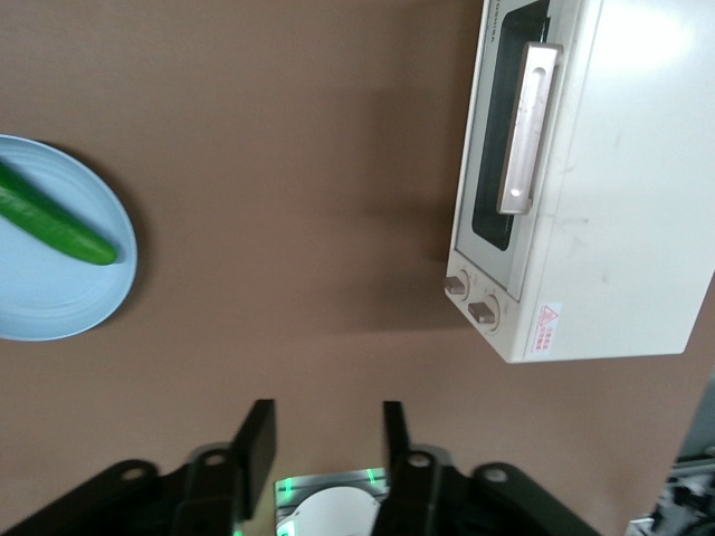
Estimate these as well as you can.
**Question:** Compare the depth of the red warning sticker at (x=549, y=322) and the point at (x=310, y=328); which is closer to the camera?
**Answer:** The red warning sticker at (x=549, y=322) is closer.

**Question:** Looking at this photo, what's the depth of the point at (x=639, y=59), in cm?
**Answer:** It's about 32.4 cm away.

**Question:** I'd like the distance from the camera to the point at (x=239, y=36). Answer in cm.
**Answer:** I'd say 44.6 cm.

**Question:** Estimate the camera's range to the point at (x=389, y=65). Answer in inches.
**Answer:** The camera is 19.1 in from the point at (x=389, y=65).

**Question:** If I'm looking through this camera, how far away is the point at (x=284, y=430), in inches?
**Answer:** I'd say 24.9 in.

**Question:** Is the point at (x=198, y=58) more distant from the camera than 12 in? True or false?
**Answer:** true

